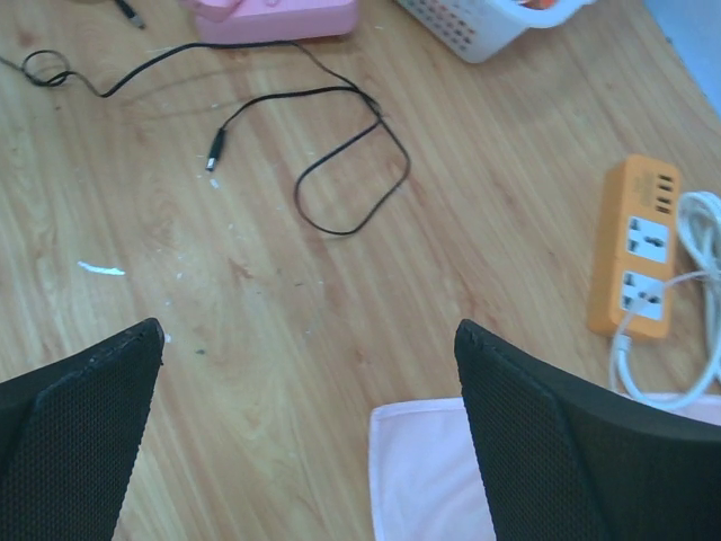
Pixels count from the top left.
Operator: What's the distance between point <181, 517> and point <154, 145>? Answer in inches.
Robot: 10.8 inches
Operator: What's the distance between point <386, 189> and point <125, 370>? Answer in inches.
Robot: 12.5 inches
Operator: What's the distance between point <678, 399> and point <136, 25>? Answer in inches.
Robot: 21.6 inches
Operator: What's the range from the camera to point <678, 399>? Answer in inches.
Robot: 16.1 inches
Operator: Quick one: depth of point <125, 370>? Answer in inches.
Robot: 4.6 inches
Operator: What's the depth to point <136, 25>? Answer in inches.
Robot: 15.7 inches
